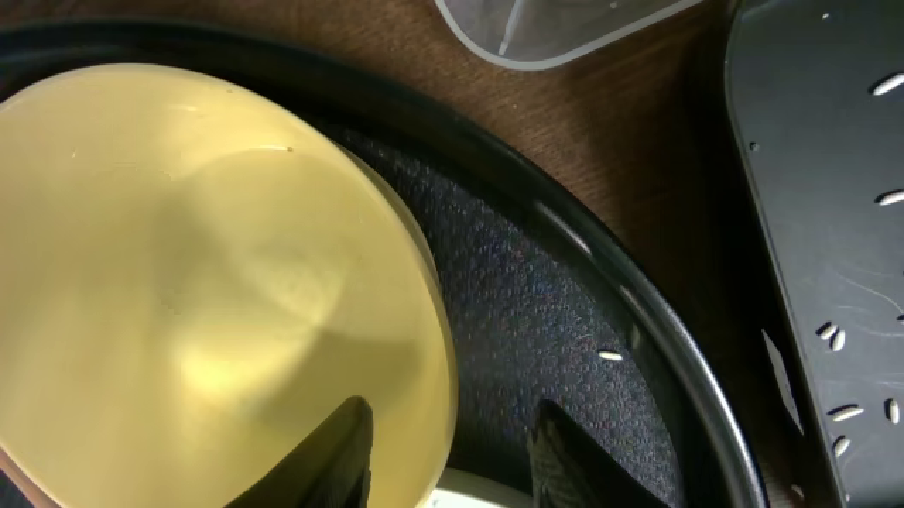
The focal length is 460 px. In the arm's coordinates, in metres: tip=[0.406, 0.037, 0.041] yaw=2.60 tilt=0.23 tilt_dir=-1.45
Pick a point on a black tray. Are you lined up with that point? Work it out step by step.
Black tray: pixel (551, 297)
Going straight down, the gripper lands at: (469, 333)
Error right in the image ≈ 0.024 m
Error up in the image ≈ 0.013 m
Image right, in the arm's axes = (cos(yaw), sin(yaw)) = (cos(2.60), sin(2.60)) = (-0.857, 0.516)
Image up, in the arm's axes = (-sin(yaw), cos(yaw)) = (-0.516, -0.857)
Move = error right × image right + error up × image up = 0.024 × (-0.857, 0.516) + 0.013 × (-0.516, -0.857) = (-0.027, 0.001) m
Target = tip + move = (0.406, 0.037) + (-0.027, 0.001) = (0.379, 0.038) m
Length of the move = √((-0.027)² + 0.001²) = 0.027 m
Lined up (within 0.02 m)? 0.027 ≥ 0.02, so no
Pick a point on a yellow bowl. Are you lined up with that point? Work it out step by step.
Yellow bowl: pixel (221, 302)
Going straight down, the gripper lands at: (469, 333)
Error right in the image ≈ -0.077 m
Error up in the image ≈ 0.006 m
Image right, in the arm's axes = (cos(yaw), sin(yaw)) = (cos(2.60), sin(2.60)) = (-0.857, 0.516)
Image up, in the arm's axes = (-sin(yaw), cos(yaw)) = (-0.516, -0.857)
Move = error right × image right + error up × image up = -0.077 × (-0.857, 0.516) + 0.006 × (-0.516, -0.857) = (0.063, -0.045) m
Target = tip + move = (0.406, 0.037) + (0.063, -0.045) = (0.469, -0.008) m
Length of the move = √(0.063² + (-0.045)²) = 0.077 m
Lined up (within 0.02 m)? 0.077 ≥ 0.02, so no
